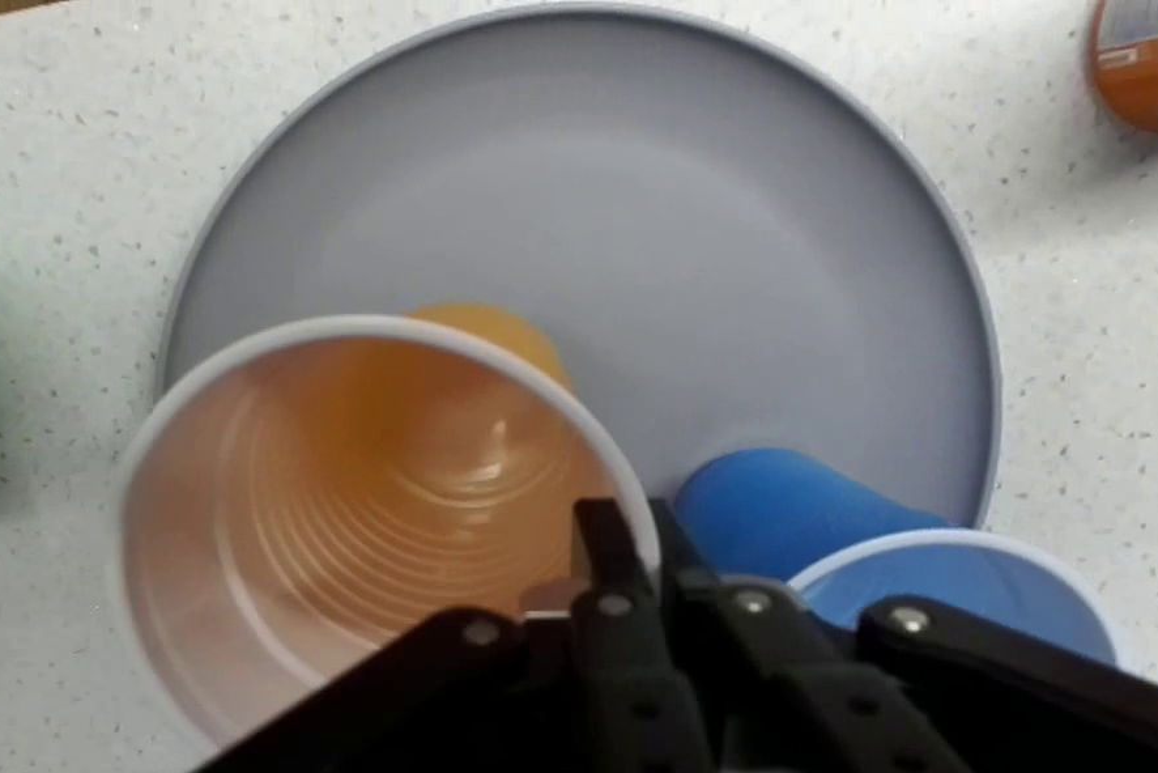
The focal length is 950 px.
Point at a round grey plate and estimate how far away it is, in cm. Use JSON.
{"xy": [582, 165], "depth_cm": 29.2}
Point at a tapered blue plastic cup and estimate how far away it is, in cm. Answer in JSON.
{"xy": [786, 521], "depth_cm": 23.6}
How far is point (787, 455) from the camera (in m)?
0.300
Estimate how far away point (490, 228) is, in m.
0.299
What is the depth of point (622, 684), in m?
0.099
